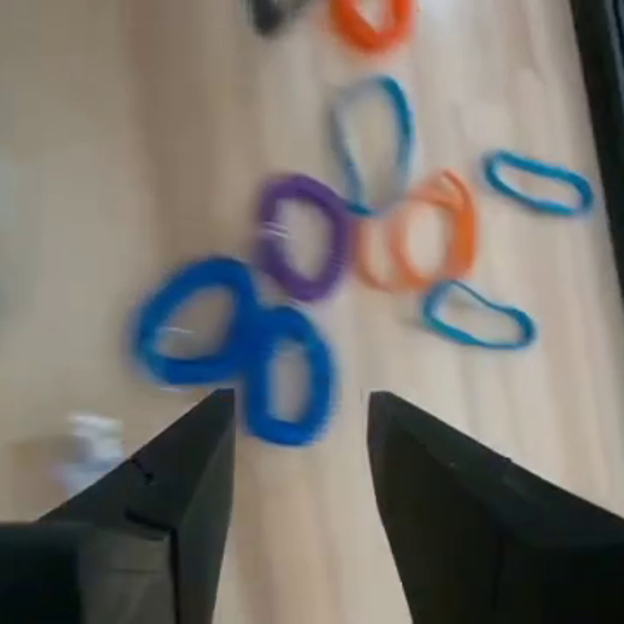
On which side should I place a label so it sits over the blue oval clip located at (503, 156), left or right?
right

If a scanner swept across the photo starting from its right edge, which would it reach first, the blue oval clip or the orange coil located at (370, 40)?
the blue oval clip

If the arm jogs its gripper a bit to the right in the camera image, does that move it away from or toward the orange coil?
toward

